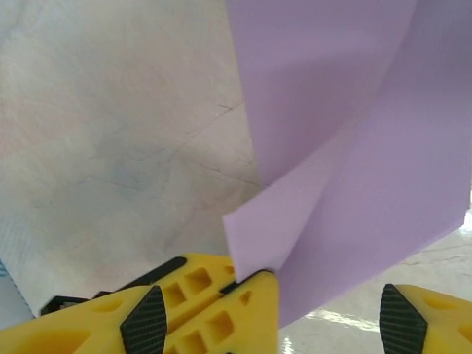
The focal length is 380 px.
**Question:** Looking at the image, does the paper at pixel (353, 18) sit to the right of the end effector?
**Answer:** yes

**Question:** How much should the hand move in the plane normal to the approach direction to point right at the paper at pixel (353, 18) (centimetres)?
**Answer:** right by 3.0 centimetres, then up by 5.7 centimetres

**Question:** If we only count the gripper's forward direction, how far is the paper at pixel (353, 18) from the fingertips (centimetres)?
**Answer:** approximately 8.1 centimetres

